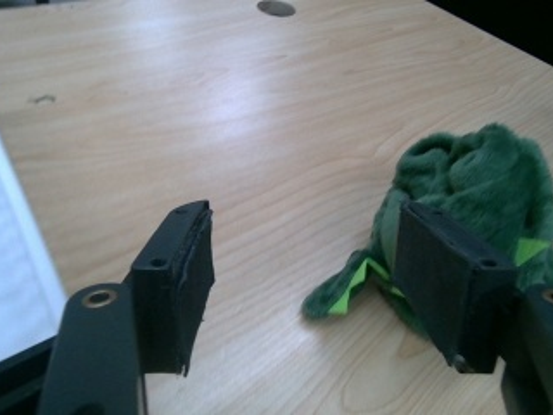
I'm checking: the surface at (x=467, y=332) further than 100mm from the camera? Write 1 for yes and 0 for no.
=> 0
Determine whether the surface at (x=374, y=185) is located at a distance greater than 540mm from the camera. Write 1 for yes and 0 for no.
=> 0
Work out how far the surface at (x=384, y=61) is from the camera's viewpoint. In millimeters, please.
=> Approximately 415mm.
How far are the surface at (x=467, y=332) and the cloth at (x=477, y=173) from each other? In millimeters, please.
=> Around 119mm, point to point.
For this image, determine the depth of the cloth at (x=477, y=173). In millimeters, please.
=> Maybe 171mm.
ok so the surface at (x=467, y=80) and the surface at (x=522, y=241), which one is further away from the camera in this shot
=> The surface at (x=467, y=80) is more distant.
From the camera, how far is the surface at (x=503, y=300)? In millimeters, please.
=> Approximately 71mm.
